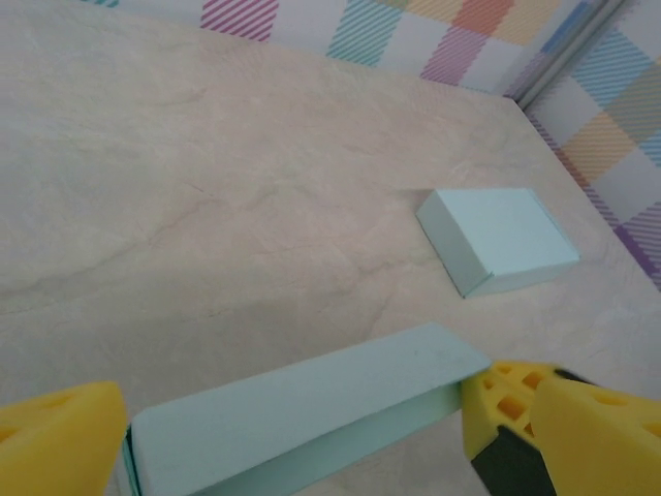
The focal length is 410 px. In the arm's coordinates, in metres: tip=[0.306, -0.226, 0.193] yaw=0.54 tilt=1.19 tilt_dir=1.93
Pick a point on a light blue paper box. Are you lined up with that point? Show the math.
Light blue paper box: pixel (497, 240)
Spot straight below the gripper: (265, 452)
Error right in the image ~ 0.233 m
Error up in the image ~ 0.223 m
Image right, in the arm's axes = (cos(yaw), sin(yaw)) = (cos(0.54), sin(0.54)) = (0.858, 0.514)
Image up, in the arm's axes = (-sin(yaw), cos(yaw)) = (-0.514, 0.858)
Move = error right * image right + error up * image up = 0.233 * (0.858, 0.514) + 0.223 * (-0.514, 0.858) = (0.085, 0.311) m
Goal = tip + move = (0.306, -0.226) + (0.085, 0.311) = (0.391, 0.085) m
Length of the move = sqrt(0.085**2 + 0.311**2) = 0.322 m
Lined up (within 0.02 m)? 0.322 >= 0.02, so no
